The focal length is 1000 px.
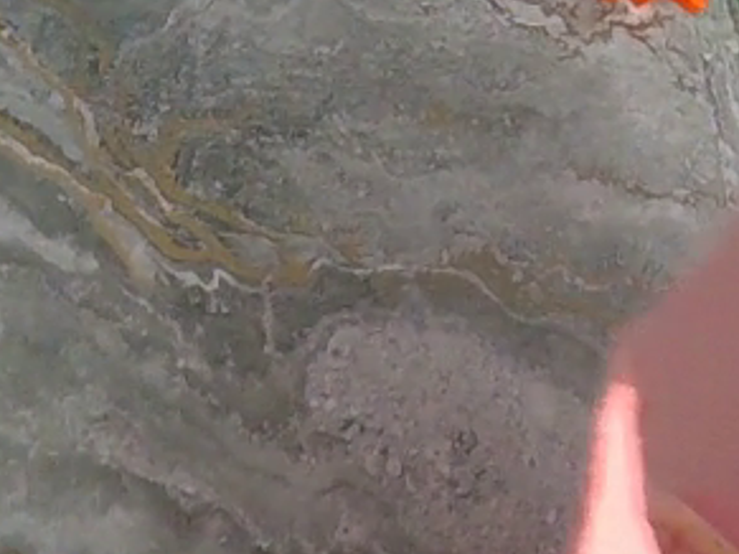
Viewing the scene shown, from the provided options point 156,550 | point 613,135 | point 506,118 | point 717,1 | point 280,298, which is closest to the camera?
point 156,550

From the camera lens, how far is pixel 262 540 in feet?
0.61

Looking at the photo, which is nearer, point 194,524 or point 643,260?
point 194,524

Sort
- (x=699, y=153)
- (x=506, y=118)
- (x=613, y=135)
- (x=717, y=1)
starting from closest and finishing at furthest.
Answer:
1. (x=506, y=118)
2. (x=613, y=135)
3. (x=699, y=153)
4. (x=717, y=1)

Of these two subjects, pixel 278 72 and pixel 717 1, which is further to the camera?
pixel 717 1

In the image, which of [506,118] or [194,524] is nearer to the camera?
[194,524]

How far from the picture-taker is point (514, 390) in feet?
0.77

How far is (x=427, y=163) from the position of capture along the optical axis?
0.787 ft

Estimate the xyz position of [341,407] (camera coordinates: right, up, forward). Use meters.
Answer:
(-0.005, -0.027, 0.205)

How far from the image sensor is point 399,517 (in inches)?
8.04

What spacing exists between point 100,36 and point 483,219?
9.4 cm

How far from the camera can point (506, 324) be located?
9.41 inches

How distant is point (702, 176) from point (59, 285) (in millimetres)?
206

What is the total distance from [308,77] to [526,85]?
2.78 inches

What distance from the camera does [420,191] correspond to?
0.23 m

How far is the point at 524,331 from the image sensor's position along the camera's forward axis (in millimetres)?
242

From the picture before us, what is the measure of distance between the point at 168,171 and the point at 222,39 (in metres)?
0.03

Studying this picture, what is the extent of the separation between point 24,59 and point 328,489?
3.71 inches

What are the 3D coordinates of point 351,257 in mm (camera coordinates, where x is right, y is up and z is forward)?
(-3, 4, 218)

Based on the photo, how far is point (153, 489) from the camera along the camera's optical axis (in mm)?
178

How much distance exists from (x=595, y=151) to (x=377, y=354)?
0.10 metres

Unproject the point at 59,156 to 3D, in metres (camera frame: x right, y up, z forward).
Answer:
(-0.053, 0.021, 0.188)

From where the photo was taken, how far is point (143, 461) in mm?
179
